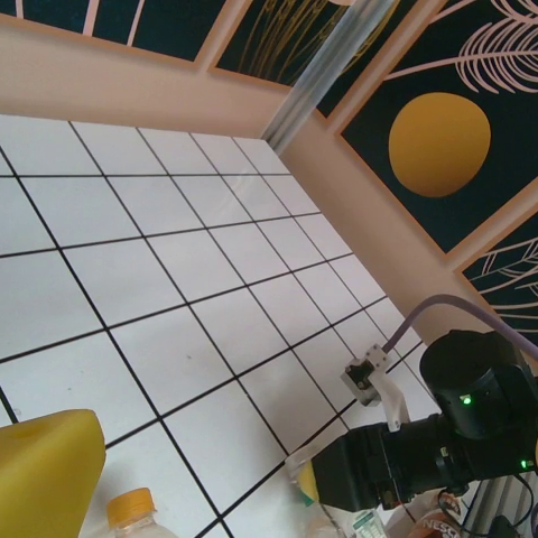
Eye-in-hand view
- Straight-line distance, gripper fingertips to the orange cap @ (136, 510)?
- 27.4 cm
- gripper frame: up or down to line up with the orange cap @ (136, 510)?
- down
